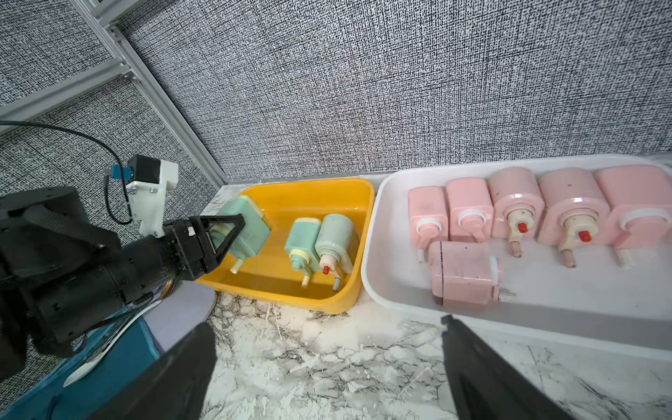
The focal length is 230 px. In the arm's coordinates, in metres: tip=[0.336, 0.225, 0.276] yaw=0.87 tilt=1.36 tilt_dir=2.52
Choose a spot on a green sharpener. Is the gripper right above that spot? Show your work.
Green sharpener: at (251, 225)
Where the gripper would land: below the picture
Gap right in the picture: about -0.160 m
Gap up in the picture: about 0.212 m
Picture right, in the arm's axes = (cos(yaw), sin(yaw)) = (cos(0.87), sin(0.87)) = (0.645, 0.764)
Picture up, in the arm's axes = (-sin(yaw), cos(yaw)) = (-0.764, 0.645)
Move = gap right * picture right + gap up * picture up = -0.160 * (0.645, 0.764) + 0.212 * (-0.764, 0.645) = (-0.265, 0.014) m
New position = tip + move = (0.336, 0.225) + (-0.265, 0.014) = (0.071, 0.239) m
Distance to move = sqrt((-0.265)^2 + 0.014^2) = 0.265 m
Lined up (within 0.02 m)? 0.265 >= 0.02, so no
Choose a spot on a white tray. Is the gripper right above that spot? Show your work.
White tray: at (401, 305)
Where the gripper would land: below the picture
Gap right in the picture: about 0.026 m
Gap up in the picture: about 0.104 m
Picture right, in the arm's axes = (cos(yaw), sin(yaw)) = (cos(0.87), sin(0.87)) = (0.645, 0.764)
Picture up, in the arm's axes = (-sin(yaw), cos(yaw)) = (-0.764, 0.645)
Move = gap right * picture right + gap up * picture up = 0.026 * (0.645, 0.764) + 0.104 * (-0.764, 0.645) = (-0.063, 0.087) m
New position = tip + move = (0.336, 0.225) + (-0.063, 0.087) = (0.273, 0.312) m
Distance to move = sqrt((-0.063)^2 + 0.087^2) = 0.107 m
Lined up (within 0.02 m)? 0.107 >= 0.02, so no
